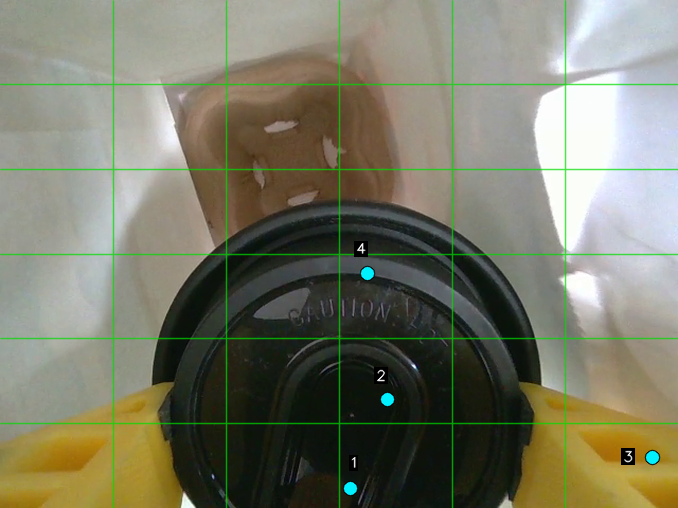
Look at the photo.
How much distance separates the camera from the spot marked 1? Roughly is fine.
3 inches
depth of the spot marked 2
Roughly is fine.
3 inches
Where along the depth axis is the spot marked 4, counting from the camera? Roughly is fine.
3 inches
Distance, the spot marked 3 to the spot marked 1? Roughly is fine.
2 inches
